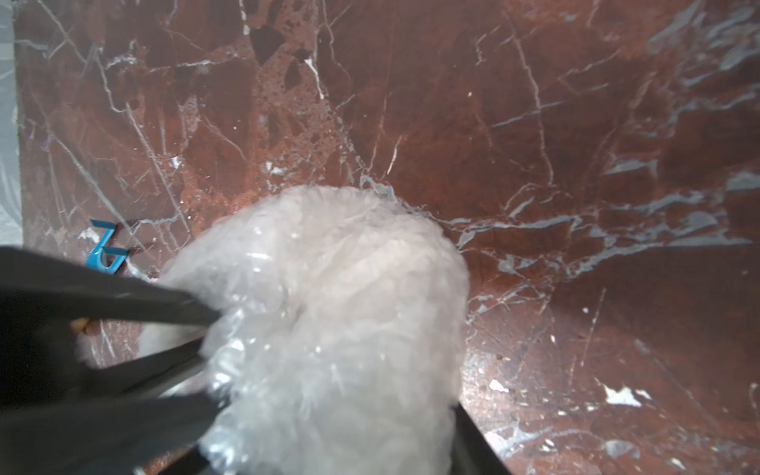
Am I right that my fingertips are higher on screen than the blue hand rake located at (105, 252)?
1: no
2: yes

1

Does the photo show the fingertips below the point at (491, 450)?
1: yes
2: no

2

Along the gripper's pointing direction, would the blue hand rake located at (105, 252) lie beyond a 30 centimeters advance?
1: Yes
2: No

2

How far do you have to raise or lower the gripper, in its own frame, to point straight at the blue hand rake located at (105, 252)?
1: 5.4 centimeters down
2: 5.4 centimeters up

1

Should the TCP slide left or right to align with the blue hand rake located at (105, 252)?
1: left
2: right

1

